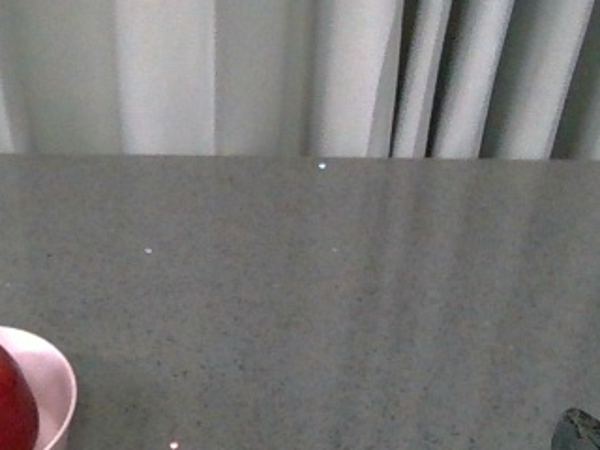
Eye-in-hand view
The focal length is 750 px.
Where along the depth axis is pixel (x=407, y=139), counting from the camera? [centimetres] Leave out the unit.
73.2
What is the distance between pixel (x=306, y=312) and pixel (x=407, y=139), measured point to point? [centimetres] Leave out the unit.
27.3
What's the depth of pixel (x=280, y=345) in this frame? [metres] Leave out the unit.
0.484
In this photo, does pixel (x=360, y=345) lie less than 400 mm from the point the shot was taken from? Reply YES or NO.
NO
